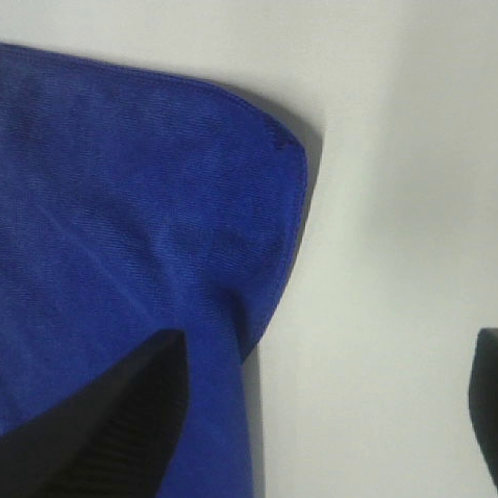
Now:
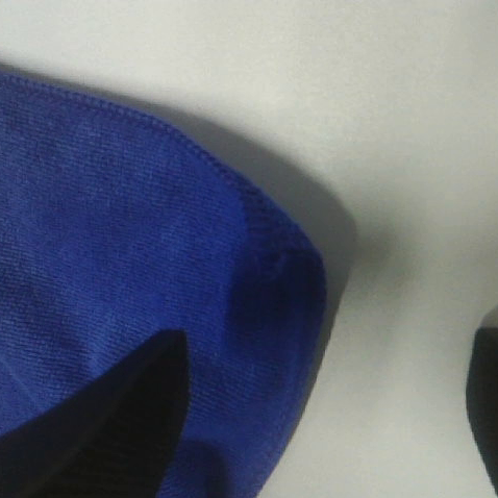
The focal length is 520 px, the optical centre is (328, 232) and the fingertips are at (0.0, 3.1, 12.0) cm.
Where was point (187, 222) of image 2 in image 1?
[221, 148]
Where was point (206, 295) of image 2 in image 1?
[233, 193]
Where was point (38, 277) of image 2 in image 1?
[117, 197]
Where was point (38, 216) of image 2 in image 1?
[121, 154]
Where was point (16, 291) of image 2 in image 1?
[104, 205]
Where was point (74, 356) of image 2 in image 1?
[144, 244]
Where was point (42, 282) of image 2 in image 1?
[120, 200]
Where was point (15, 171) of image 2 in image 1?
[107, 126]
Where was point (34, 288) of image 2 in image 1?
[115, 203]
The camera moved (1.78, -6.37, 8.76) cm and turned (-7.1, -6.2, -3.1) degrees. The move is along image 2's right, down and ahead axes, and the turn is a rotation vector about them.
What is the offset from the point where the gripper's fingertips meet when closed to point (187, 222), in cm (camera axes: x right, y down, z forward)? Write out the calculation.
Same point in image 1: (221, 148)
Lens distortion: small
With the camera's turn undone = (221, 148) rotated by (7.1, 6.2, 3.1) degrees = (283, 78)
Disparity in y = 78 - 222 = -144 px
Pixels from centre = 78 - 232 = -154 px
Depth = (focal length · move down - pixels from centre · move ahead) / disparity = (520 · (-6.37) - (-154) · 8.76) / (-144) = (-3312.4 - (-1349.04)) / (-144) = -1963.36 / (-144) = 13.6 cm
Right of the camera = (x - centre x) · depth / focal length = (187 - 328) · 13.6 / 520 = -3.7 cm
Down from the camera = (y - centre y) · depth / focal length = (222 - 232) · 13.6 / 520 = -0.3 cm
From the fingertips = (right, down, depth) - fingertips = (-3.7, -0.3, 13.6) - (0.0, 3.1, 12.0) = (-3.7, -3.4, 1.6) cm
Would the fingertips close on that exact spot? no
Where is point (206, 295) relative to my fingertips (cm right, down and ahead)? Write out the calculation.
Same point in image 1: (233, 193)
Lens distortion: small
With the camera's turn undone = (233, 193) rotated by (7.1, 6.2, 3.1) degrees = (293, 125)
Disparity in y = 125 - 295 = -170 px
Pixels from centre = 125 - 232 = -107 px
Depth = (focal length · move down - pixels from centre · move ahead) / disparity = (520 · (-6.37) - (-107) · 8.76) / (-170) = (-3312.4 - (-937.32)) / (-170) = -2375.08 / (-170) = 14.0 cm
Right of the camera = (x - centre x) · depth / focal length = (206 - 328) · 14.0 / 520 = -3.3 cm
Down from the camera = (y - centre y) · depth / focal length = (295 - 232) · 14.0 / 520 = 1.7 cm
From the fingertips = (right, down, depth) - fingertips = (-3.3, 1.7, 14.0) - (0.0, 3.1, 12.0) = (-3.3, -1.4, 2.0) cm
Would the fingertips close on that exact spot? no
